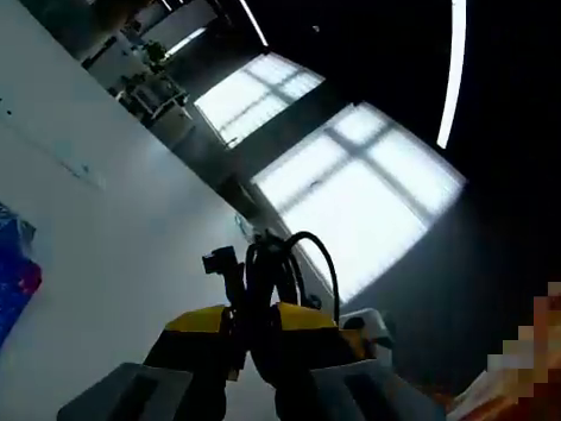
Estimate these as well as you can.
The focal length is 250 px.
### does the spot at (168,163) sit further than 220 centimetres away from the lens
No

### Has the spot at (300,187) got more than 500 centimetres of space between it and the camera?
No

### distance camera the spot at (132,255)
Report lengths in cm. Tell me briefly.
The camera is 37.3 centimetres from the spot at (132,255).

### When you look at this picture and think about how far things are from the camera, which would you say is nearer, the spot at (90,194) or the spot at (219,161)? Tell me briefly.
Closer: the spot at (90,194)

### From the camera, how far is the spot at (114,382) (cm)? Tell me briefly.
Roughly 4.5 centimetres.

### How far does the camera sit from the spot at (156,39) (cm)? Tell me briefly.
That's 412.1 centimetres.

